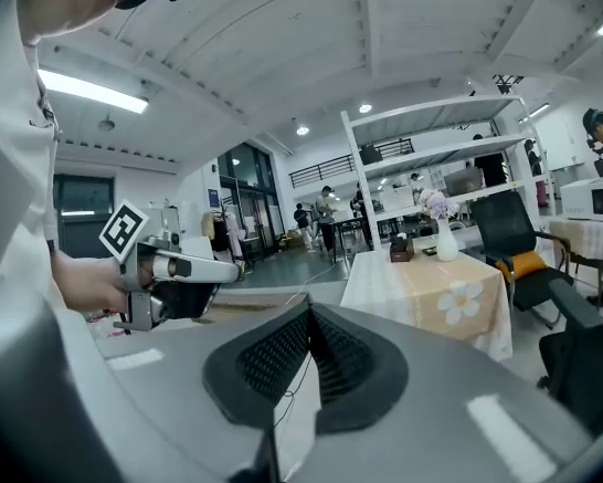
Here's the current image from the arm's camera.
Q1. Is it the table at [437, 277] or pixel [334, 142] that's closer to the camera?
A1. The table at [437, 277]

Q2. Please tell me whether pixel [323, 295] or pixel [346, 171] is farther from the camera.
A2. Pixel [346, 171]

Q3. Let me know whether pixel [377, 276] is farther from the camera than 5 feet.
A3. Nope

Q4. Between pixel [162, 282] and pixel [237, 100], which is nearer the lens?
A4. Pixel [162, 282]

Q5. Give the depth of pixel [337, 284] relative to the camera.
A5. 6.8 feet

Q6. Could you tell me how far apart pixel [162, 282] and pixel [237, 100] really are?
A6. 8.2 feet

